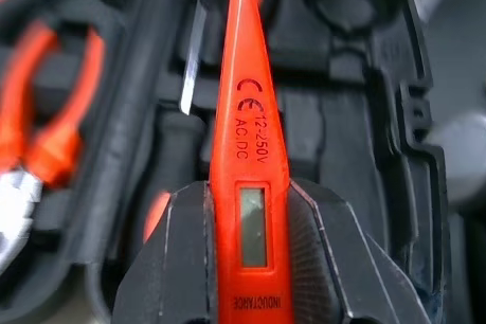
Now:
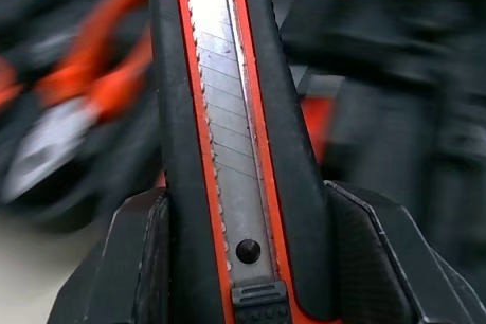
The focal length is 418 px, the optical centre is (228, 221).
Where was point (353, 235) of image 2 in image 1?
on the gripper
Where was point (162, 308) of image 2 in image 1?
on the gripper
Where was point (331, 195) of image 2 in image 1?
on the gripper
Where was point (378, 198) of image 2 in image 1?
on the gripper
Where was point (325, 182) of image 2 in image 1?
on the gripper
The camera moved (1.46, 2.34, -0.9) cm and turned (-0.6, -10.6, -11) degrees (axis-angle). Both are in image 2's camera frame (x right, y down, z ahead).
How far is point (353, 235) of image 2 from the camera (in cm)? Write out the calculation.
Same point in image 1: it moves with the camera, so can't triangulate
Estimated depth ≈ 7.1 cm
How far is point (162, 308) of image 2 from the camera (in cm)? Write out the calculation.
Same point in image 1: it moves with the camera, so can't triangulate
Estimated depth ≈ 6.7 cm
